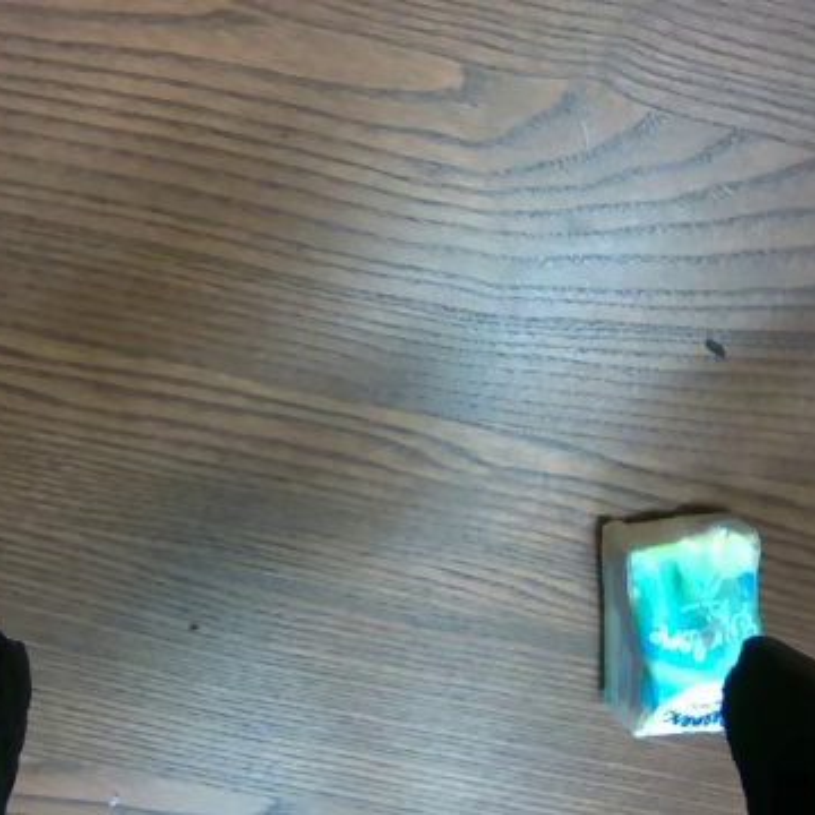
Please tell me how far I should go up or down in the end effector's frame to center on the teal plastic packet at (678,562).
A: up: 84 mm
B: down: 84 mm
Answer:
B
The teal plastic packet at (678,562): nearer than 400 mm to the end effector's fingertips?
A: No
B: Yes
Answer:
B
